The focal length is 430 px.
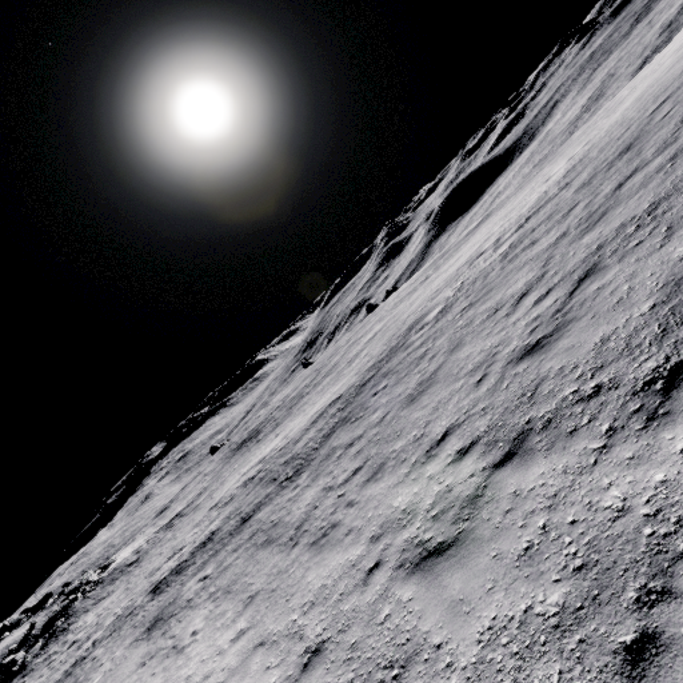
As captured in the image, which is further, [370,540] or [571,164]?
[571,164]

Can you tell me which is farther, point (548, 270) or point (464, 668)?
point (548, 270)

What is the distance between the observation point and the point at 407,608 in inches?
205

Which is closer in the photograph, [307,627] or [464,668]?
[464,668]

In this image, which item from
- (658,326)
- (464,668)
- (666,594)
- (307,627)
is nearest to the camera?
(666,594)

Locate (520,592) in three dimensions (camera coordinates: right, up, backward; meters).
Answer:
(1.70, -2.38, -4.09)

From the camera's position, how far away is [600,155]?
13.9 metres

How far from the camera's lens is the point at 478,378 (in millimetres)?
8748

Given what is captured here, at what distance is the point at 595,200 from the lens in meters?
10.9

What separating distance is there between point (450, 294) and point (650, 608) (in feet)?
49.9

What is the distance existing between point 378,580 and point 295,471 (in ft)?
33.6

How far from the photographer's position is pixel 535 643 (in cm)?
361

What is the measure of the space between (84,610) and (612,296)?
132ft

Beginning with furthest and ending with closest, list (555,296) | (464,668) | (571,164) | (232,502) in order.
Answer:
(232,502) > (571,164) > (555,296) > (464,668)

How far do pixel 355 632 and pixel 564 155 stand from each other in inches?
895

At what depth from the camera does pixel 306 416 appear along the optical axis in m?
24.4

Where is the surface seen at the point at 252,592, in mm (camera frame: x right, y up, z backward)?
(-2023, -5747, -9885)

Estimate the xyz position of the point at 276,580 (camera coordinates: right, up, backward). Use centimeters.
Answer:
(-138, -514, -928)

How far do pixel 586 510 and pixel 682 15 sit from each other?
115087 millimetres

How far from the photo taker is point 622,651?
305 cm

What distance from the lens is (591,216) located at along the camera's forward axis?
10.2 metres

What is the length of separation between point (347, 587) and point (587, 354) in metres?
5.06

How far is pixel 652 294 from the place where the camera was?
5887 millimetres
